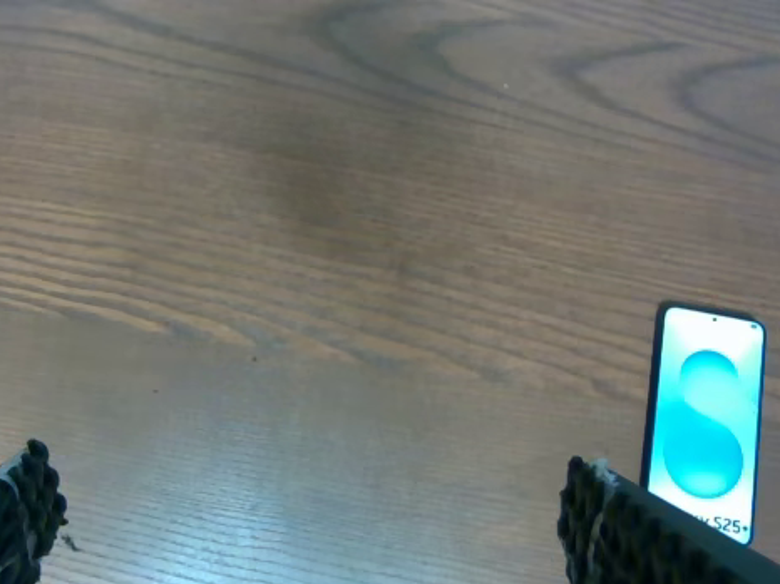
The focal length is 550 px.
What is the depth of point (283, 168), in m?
0.403
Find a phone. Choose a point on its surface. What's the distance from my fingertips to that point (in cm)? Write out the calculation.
Where the fingertips would meet: pixel (308, 494), depth ≈ 9.5 cm
Phone: pixel (708, 352), depth ≈ 38.3 cm
Ahead = object depth - fingertip depth = 38.3 - 9.5 = 28.8 cm
Right of the fingertips ≈ 28.2 cm
Down from the fingertips ≈ 0.2 cm
Distance = √(ahead² + right² + down²) = √(28.8² + 28.2² + 0.2²) = 40.3 cm
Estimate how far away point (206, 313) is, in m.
0.385
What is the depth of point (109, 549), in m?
0.360
